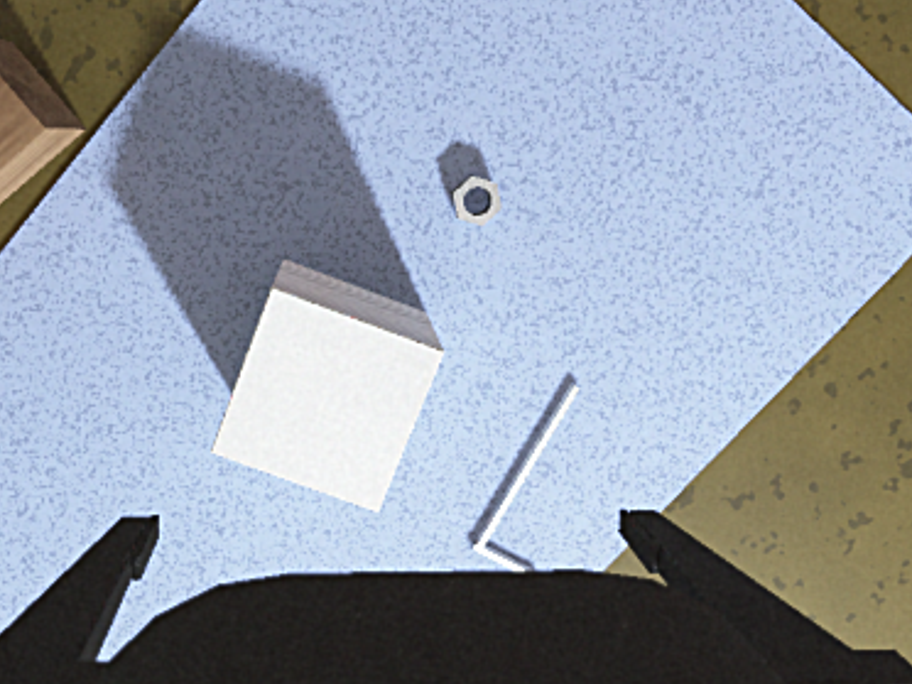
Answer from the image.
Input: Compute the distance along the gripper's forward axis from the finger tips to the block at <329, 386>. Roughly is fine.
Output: The block at <329, 386>: 7 cm.
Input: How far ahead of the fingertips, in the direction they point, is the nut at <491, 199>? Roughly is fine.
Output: Approx. 11 cm.
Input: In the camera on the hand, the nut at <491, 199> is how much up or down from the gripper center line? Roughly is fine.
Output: It's 5 cm up.
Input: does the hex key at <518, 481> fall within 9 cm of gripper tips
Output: No
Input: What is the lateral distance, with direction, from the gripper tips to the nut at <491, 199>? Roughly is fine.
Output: Looks like 4 cm right.
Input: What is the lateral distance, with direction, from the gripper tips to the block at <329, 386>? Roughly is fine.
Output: Looks like 1 cm left.
